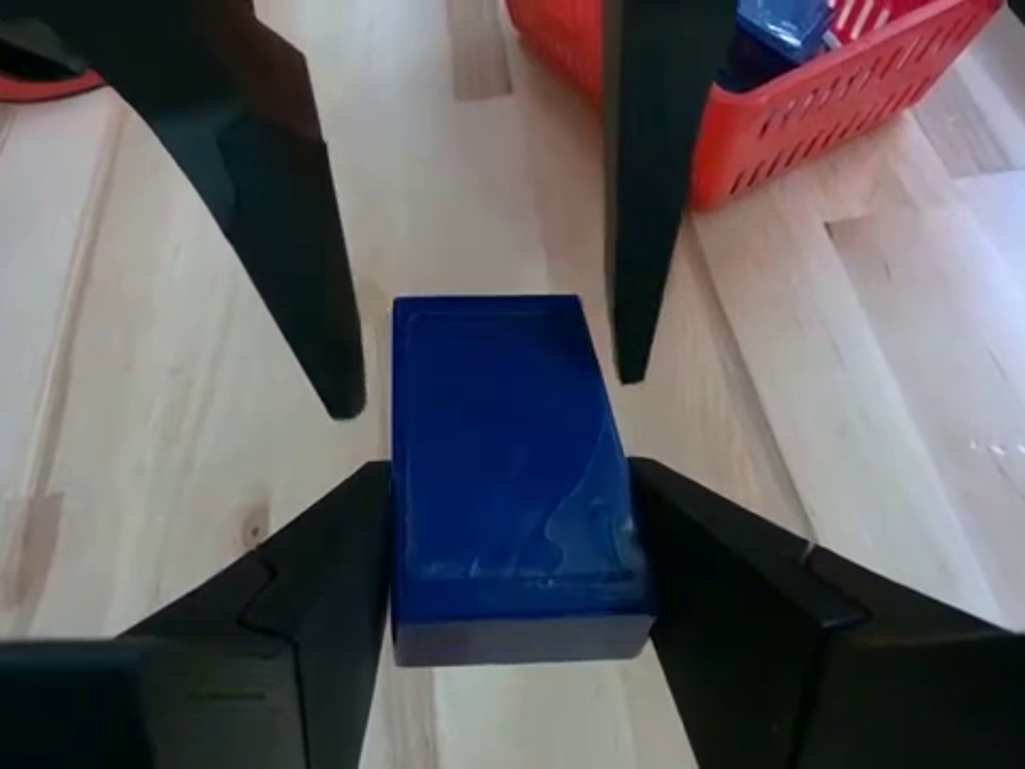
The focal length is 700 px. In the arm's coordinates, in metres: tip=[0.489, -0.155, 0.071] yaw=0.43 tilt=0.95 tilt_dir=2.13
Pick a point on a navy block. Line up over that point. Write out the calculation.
Navy block: at (511, 471)
Where the gripper would land: (524, 497)
Offset right in the picture ≈ -0.001 m
Offset up in the picture ≈ -0.002 m
Picture right, in the arm's axes = (cos(yaw), sin(yaw)) = (cos(0.43), sin(0.43)) = (0.909, 0.417)
Picture up, in the arm's axes = (-sin(yaw), cos(yaw)) = (-0.417, 0.909)
Move = offset right × picture right + offset up × picture up = -0.001 × (0.909, 0.417) + (-0.002) × (-0.417, 0.909) = (0.000, -0.002) m
Target = tip + move = (0.489, -0.155) + (0.000, -0.002) = (0.489, -0.157) m
Distance to move = √(0.000² + (-0.002)²) = 0.002 m
Lined up to begin with (within 0.02 m)? 0.002 < 0.02, so yes
